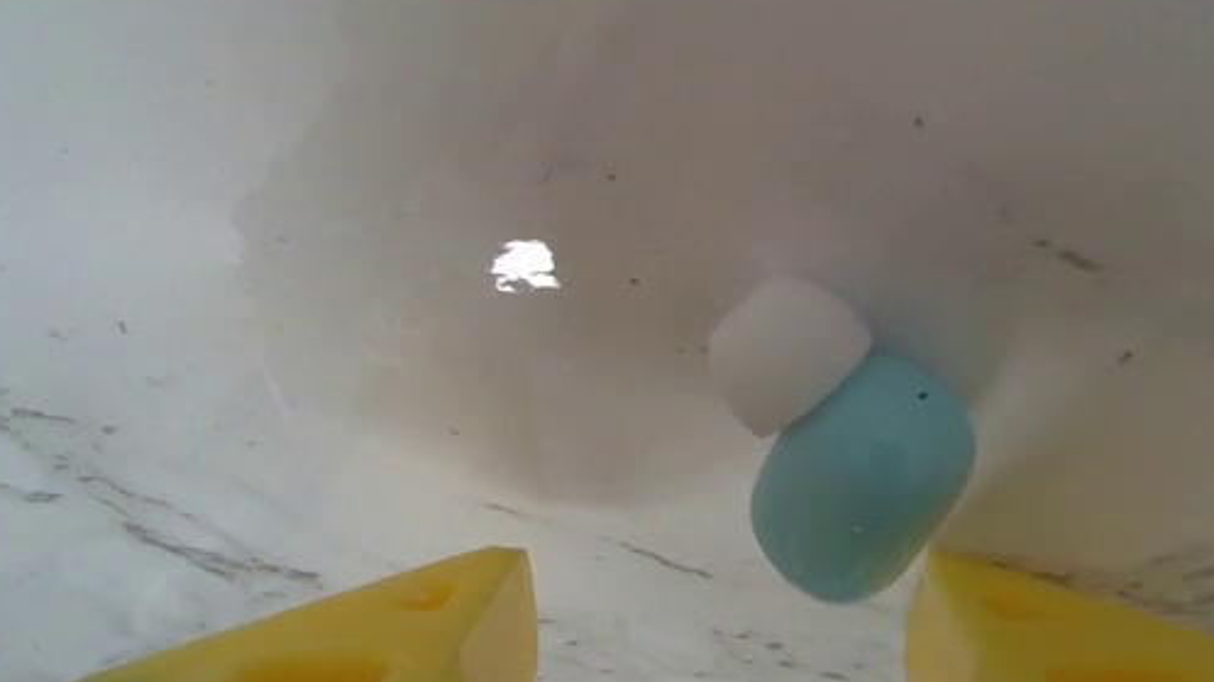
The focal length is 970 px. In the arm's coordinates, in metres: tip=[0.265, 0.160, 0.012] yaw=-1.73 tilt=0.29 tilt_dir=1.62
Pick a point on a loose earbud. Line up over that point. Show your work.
Loose earbud: pixel (785, 353)
Spot straight below the gripper: (731, 556)
Offset right in the image ≈ 0.005 m
Offset up in the image ≈ 0.027 m
Image right, in the arm's axes = (cos(yaw), sin(yaw)) = (cos(-1.73), sin(-1.73)) = (-0.159, -0.987)
Image up, in the arm's axes = (-sin(yaw), cos(yaw)) = (0.987, -0.159)
Move = offset right * image right + offset up * image up = 0.005 * (-0.159, -0.987) + 0.027 * (0.987, -0.159) = (0.026, -0.009) m
New position = tip + move = (0.265, 0.160) + (0.026, -0.009) = (0.291, 0.151) m
Distance to move = sqrt(0.026^2 + (-0.009)^2) = 0.028 m
Already lined up (within 0.02 m)? 0.028 >= 0.02, so no
